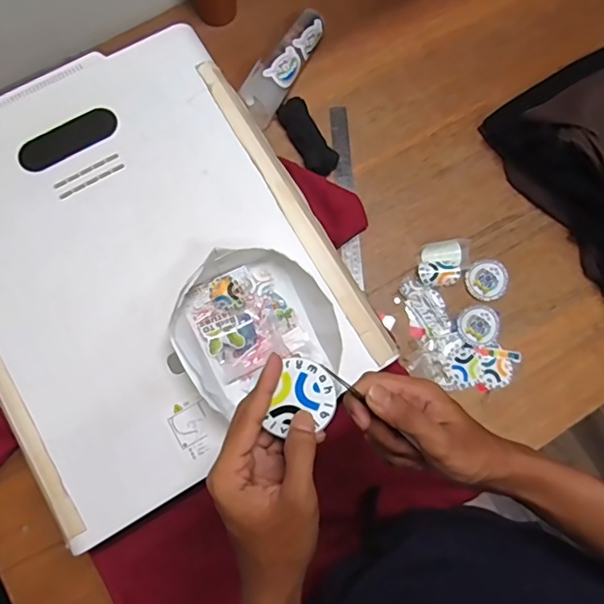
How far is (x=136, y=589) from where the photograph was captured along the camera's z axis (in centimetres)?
60.5

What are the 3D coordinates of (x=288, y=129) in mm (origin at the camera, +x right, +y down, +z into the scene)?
(-21, -271, 813)

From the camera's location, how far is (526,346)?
744mm

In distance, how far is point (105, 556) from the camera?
596 mm

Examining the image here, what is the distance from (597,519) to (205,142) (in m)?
0.543

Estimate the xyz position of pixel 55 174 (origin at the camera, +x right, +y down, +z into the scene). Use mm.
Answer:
(-292, -151, 612)

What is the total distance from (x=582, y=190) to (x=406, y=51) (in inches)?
14.53

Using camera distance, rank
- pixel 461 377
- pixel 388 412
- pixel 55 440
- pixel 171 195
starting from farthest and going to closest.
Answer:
1. pixel 461 377
2. pixel 171 195
3. pixel 55 440
4. pixel 388 412

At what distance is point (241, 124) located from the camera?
630mm

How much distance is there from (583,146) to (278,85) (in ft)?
1.434

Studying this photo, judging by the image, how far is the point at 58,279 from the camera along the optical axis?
0.590 m

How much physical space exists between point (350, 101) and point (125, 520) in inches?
26.81

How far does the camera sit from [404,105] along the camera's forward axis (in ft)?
2.753

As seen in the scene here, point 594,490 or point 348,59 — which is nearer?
point 594,490

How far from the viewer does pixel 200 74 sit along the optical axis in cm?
64.1

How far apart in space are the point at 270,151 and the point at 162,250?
17.9 cm

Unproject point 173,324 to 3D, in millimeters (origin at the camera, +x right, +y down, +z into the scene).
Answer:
(-131, 23, 525)

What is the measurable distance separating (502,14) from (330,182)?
0.444m

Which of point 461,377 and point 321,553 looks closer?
point 321,553

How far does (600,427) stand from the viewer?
1.450 m

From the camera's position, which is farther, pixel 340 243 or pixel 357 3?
pixel 357 3

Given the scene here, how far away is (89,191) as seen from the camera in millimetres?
607

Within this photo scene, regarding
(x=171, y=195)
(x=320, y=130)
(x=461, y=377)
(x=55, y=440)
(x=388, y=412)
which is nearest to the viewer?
(x=388, y=412)
